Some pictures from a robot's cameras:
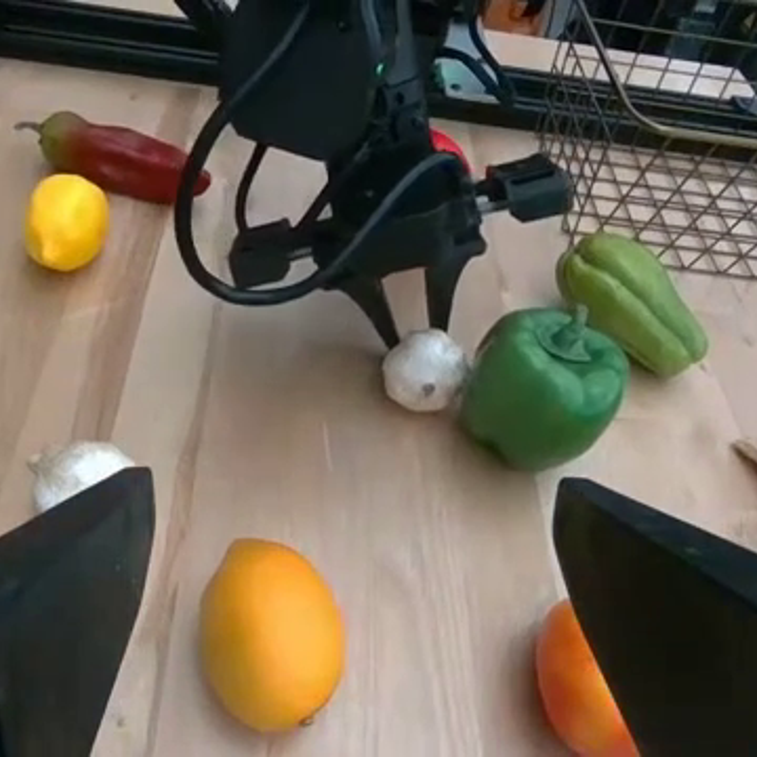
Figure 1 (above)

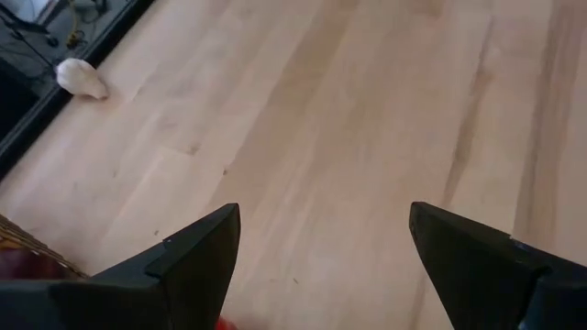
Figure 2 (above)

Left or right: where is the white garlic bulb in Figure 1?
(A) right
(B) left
(B)
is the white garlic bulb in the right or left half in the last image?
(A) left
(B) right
(A)
